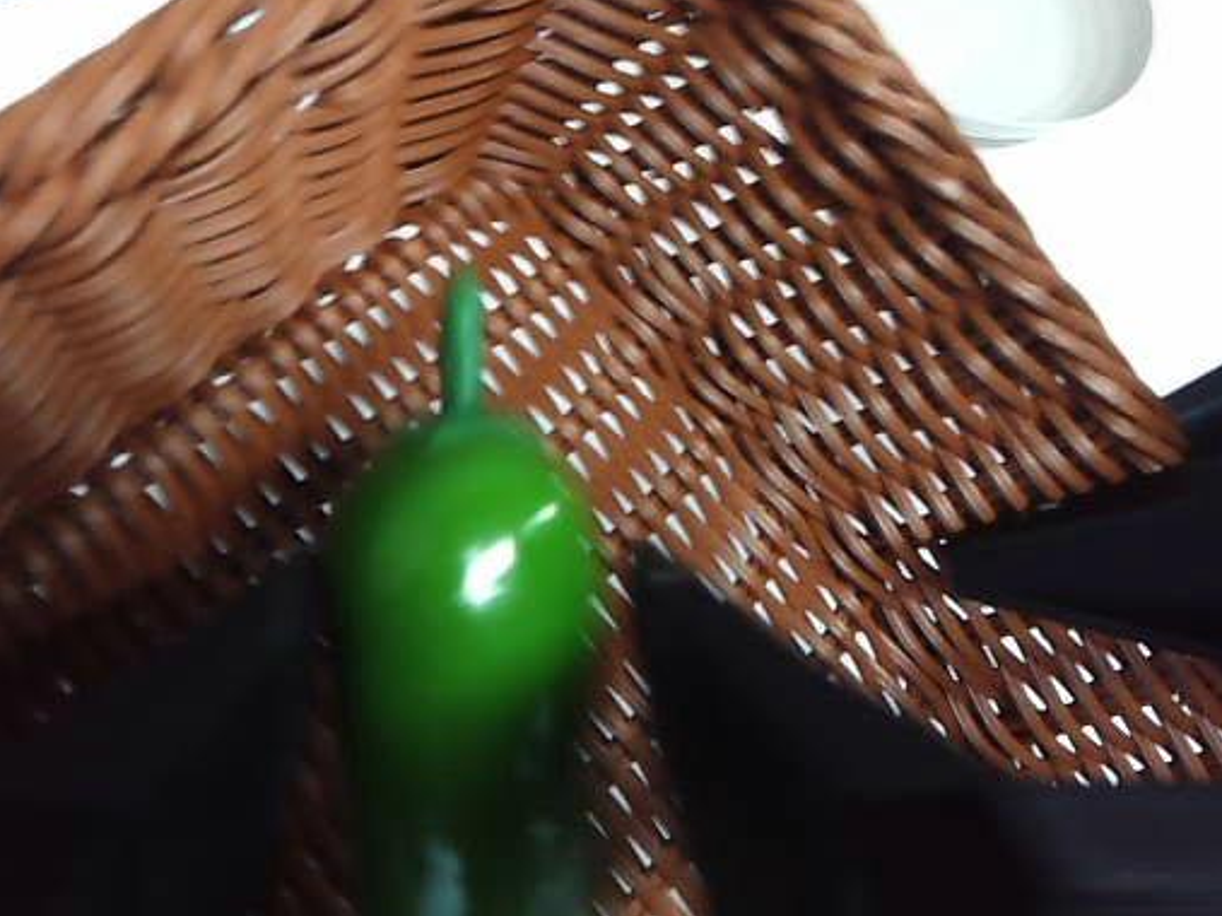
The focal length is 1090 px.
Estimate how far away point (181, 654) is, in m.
0.101
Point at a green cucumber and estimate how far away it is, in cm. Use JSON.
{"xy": [459, 589], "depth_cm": 11.8}
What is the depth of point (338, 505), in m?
0.131
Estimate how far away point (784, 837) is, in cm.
8.6
